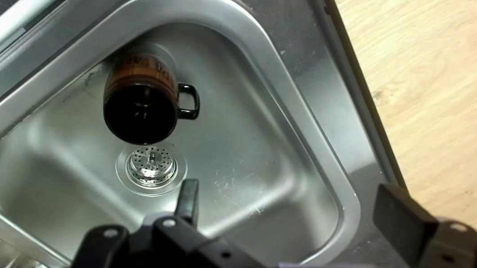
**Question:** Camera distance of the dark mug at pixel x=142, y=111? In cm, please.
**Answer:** about 40.1 centimetres

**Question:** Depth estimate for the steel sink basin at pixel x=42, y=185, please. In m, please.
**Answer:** about 0.479 metres

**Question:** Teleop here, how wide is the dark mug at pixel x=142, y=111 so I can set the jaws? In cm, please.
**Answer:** about 10.1 centimetres

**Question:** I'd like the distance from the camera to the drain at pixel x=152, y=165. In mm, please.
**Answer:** about 580 millimetres

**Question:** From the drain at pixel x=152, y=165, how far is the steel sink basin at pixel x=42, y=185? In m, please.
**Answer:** about 0.175 metres

